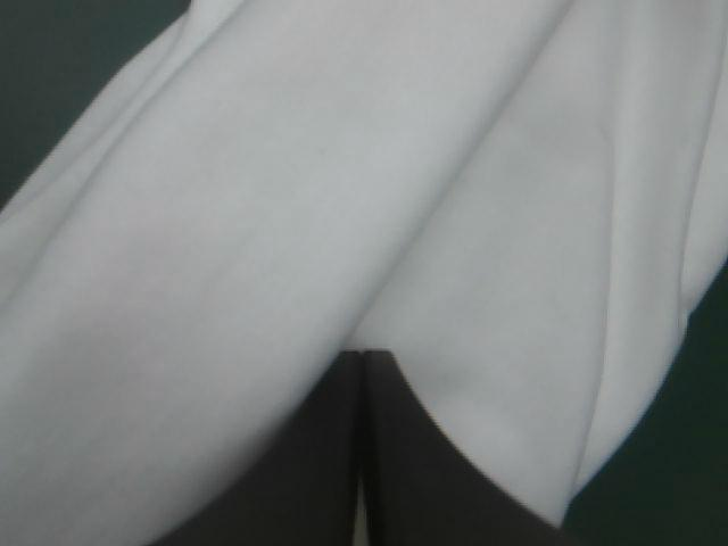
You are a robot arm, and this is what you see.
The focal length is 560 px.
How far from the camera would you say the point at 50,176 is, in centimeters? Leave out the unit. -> 10.5
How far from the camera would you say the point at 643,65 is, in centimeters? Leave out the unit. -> 14.3
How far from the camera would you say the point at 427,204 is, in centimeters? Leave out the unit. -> 11.1
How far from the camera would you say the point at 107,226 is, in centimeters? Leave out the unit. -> 9.2
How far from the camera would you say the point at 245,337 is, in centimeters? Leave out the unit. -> 9.7
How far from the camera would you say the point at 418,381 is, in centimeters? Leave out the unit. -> 12.1
